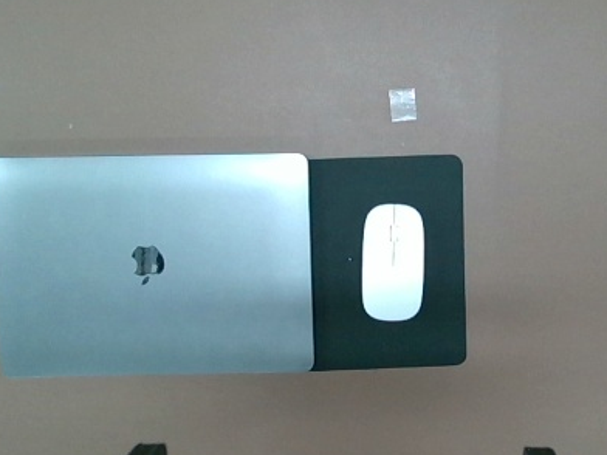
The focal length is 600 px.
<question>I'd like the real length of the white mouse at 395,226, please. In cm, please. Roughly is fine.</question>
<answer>11cm</answer>
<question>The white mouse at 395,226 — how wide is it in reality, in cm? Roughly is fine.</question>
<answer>6cm</answer>
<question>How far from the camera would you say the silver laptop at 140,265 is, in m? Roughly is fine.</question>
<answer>0.56m</answer>
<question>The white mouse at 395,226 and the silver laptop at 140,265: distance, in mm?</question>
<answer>244mm</answer>
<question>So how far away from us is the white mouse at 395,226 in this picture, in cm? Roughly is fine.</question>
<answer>58cm</answer>
